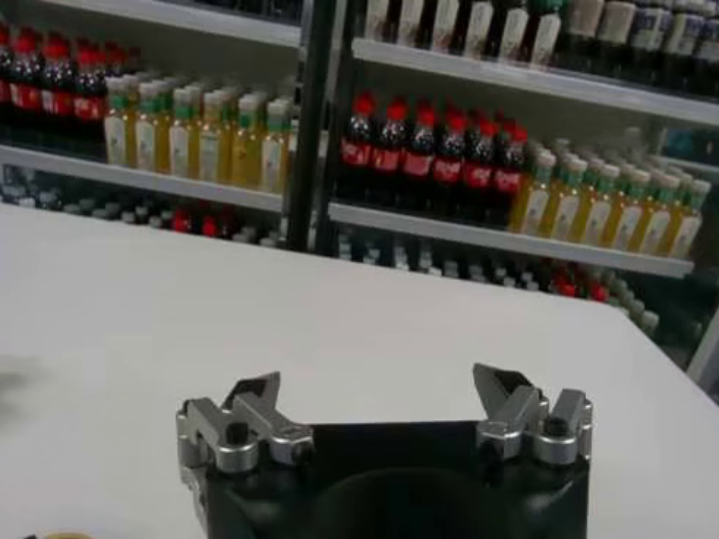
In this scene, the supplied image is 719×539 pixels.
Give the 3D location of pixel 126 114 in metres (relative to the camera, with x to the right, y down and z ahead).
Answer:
(-0.531, -0.352, 1.098)

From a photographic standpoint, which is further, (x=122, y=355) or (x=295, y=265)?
(x=295, y=265)

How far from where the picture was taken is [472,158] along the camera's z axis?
109.5cm

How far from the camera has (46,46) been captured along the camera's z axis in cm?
106.1

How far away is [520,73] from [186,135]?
2.456ft

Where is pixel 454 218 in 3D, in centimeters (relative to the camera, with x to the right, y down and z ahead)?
(22.8, -12.1, 114.9)

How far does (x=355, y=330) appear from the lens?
1.587 feet

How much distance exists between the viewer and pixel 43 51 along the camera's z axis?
1065 millimetres

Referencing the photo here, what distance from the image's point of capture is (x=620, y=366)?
0.497m

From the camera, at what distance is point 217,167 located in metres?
1.126

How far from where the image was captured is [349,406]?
375 mm

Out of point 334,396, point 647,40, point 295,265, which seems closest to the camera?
point 334,396

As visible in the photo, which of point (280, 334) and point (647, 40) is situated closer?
point (280, 334)

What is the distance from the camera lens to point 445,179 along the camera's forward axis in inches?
43.68

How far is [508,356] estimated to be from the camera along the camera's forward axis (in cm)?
48.6

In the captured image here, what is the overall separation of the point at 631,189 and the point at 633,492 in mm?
943

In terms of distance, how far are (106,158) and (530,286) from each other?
109.6 centimetres

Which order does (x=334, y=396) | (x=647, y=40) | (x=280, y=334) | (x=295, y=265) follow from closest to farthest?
1. (x=334, y=396)
2. (x=280, y=334)
3. (x=295, y=265)
4. (x=647, y=40)

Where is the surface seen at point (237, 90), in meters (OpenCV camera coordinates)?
(-0.307, -0.452, 1.215)

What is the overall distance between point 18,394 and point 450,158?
947mm

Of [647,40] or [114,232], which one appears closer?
[114,232]

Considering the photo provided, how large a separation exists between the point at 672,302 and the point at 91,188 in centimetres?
158.4

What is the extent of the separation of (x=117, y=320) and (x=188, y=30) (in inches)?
43.46
